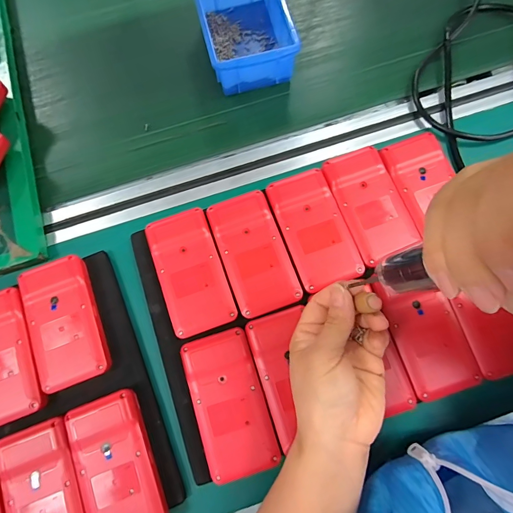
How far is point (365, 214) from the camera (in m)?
0.347
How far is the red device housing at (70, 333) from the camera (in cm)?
33.3
